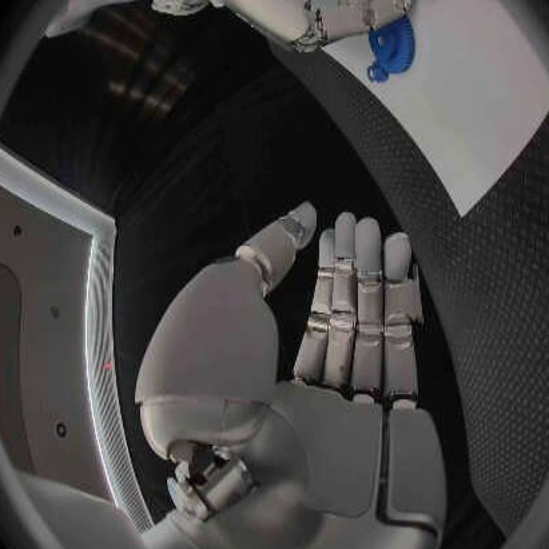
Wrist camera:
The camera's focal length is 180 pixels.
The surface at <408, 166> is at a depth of 7.6 inches.
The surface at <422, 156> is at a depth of 6.1 inches.
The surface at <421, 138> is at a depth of 5.5 inches.
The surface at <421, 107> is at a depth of 4.6 inches.
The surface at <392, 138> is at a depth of 7.8 inches.
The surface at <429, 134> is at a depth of 4.9 inches.
